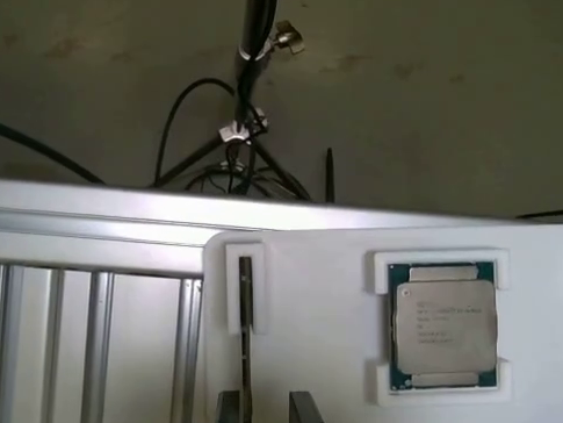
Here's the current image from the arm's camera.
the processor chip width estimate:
4.3 centimeters
